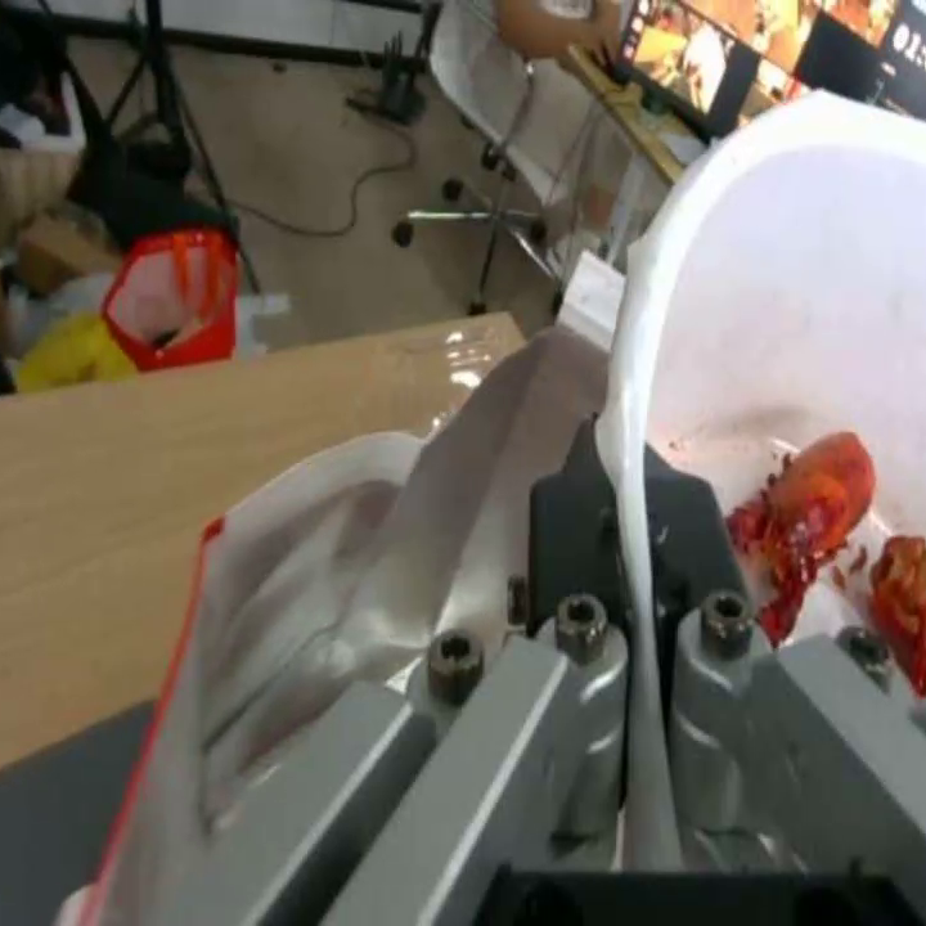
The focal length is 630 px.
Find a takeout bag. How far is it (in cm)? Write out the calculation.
Location: (170, 317)
Edge pixels: (104, 311), (236, 290)
Size in pixels = sqrt((236 - 104)^2 + (311 - 290)^2) = 134 px
Real size: about 30.4 cm
Distance from the camera = focal length * real size / size in pixels = 630 * 30.4 / 134 = 142.9 cm
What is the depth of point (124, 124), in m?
1.979
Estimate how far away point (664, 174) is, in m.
1.362
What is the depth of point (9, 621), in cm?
45.3
